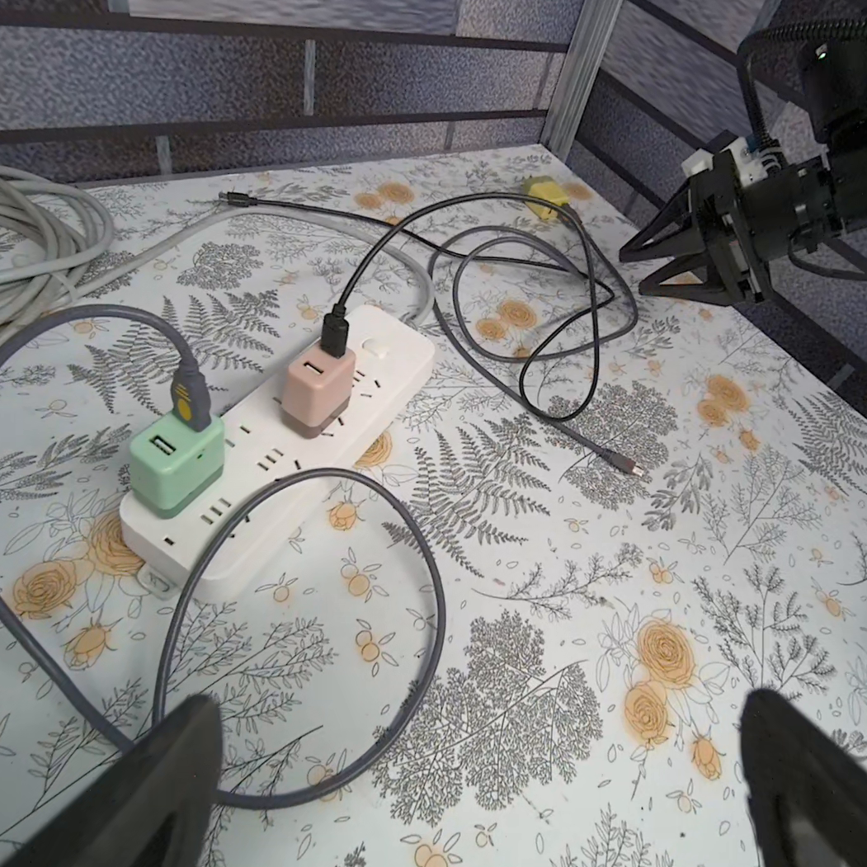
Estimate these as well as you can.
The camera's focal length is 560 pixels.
Query: Is the white power strip on the gripper's right or left side?
Result: I'm going with left.
Query: how much further forward from the fingertips to the white power strip
Result: Roughly 8.7 in ahead of the tips.
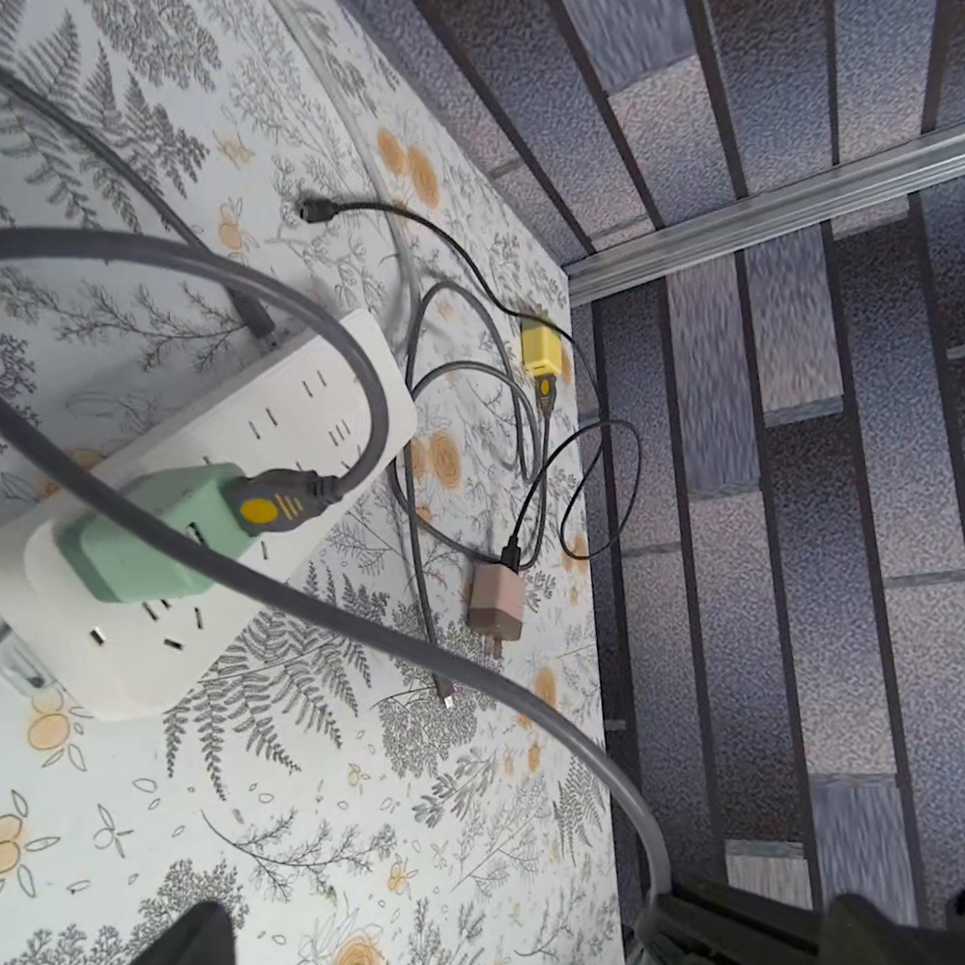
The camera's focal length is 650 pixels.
Query: Is the white power strip on the gripper's right or left side?
Result: I'm going with left.
Query: how much further forward from the fingertips to the white power strip
Result: Roughly 9.1 in ahead of the tips.
